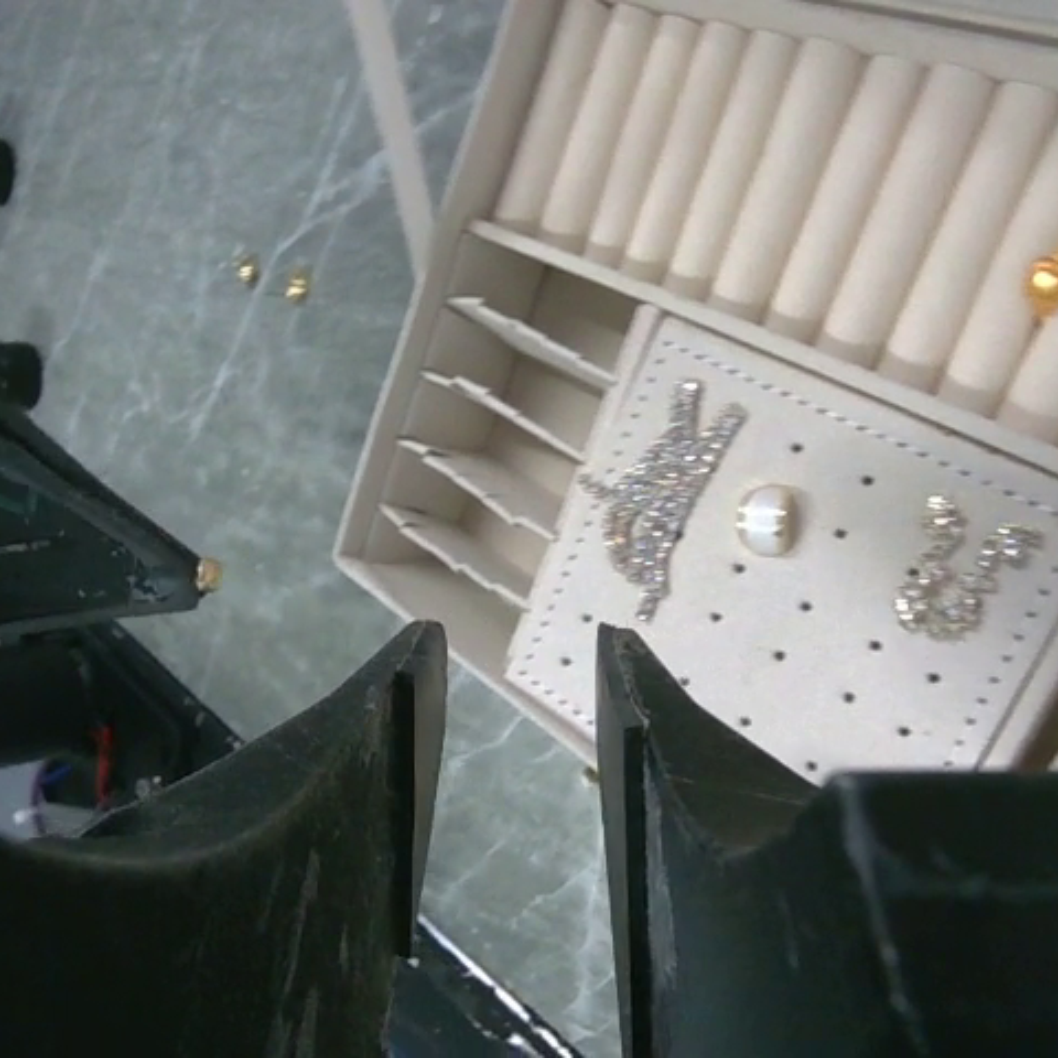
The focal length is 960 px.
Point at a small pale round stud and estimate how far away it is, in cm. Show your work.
Pixel: (770, 505)
Edge pixels: (767, 486), (767, 556)
Span in pixels = 556 - 486 = 70 px
Physical span ≈ 1.5 cm
Depth = focal length × physical span / span in pixels = 960 × 1.5 / 70 = 20.6 cm
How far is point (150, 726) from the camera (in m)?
0.48
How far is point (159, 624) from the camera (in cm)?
49.0
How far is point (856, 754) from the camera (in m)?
0.19
